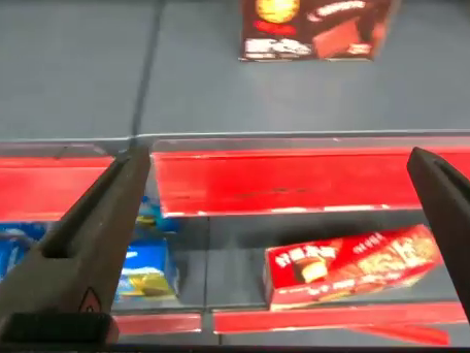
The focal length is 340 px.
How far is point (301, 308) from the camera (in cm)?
50.9
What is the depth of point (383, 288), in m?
0.502
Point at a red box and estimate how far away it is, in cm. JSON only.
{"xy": [351, 265], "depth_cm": 44.7}
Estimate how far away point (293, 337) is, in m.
0.527
